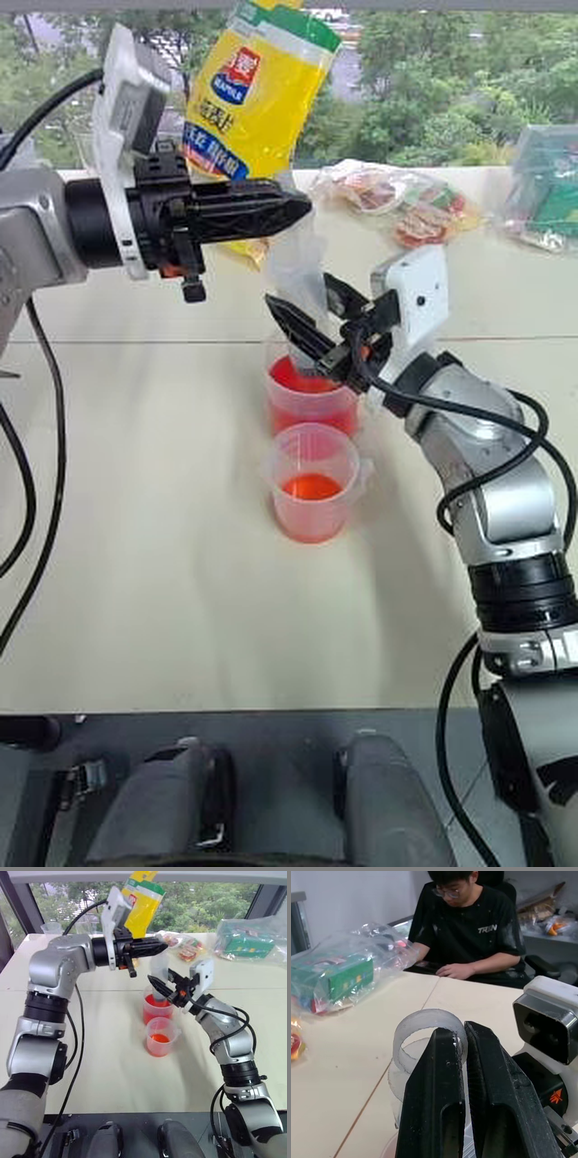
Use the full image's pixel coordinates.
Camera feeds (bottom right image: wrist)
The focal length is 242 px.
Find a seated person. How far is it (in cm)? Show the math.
Location: (466, 925)
Edges: (415, 914), (520, 929)
Apparent span = √((520 - 415)² + (929 - 914)²) = 106 px
True span ≈ 49.1 cm
Distance from the camera = focal length × true span / apparent span = 242 × 49.1 / 106 = 112.1 cm
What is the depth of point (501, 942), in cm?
103.4
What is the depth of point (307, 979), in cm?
47.6
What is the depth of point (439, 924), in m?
1.080
